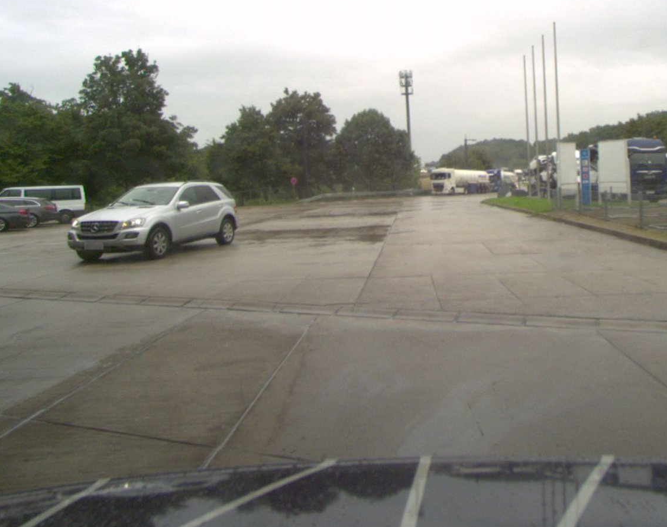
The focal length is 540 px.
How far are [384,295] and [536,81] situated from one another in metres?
28.3

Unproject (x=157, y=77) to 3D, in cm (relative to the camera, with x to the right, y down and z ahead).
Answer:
(-1383, -1503, 4479)

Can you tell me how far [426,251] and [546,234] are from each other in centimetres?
476

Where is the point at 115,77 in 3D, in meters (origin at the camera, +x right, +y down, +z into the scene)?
(-16.49, -14.43, 43.46)

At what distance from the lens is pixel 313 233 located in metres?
18.6

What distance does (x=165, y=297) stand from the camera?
8.92m

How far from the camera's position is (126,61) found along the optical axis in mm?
45293

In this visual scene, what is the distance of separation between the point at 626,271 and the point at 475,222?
11966 mm

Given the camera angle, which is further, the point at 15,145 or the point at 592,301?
the point at 15,145

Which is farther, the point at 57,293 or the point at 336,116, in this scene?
the point at 336,116

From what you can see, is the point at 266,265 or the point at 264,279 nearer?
the point at 264,279

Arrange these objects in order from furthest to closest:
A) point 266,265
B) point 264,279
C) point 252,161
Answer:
point 252,161
point 266,265
point 264,279

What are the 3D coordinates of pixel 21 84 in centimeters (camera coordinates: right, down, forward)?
(-4292, -2556, 8166)

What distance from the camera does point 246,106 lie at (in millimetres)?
56653

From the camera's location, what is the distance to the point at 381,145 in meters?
62.5

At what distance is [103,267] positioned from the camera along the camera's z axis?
42.4ft

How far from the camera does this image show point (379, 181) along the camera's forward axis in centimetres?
7136

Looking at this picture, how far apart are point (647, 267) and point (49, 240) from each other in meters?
19.7

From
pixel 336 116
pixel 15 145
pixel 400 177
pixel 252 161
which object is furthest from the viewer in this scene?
pixel 400 177

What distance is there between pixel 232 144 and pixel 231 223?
1680 inches

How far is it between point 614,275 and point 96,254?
1019 cm

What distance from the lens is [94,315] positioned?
8320mm

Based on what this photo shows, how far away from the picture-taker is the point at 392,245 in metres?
14.3
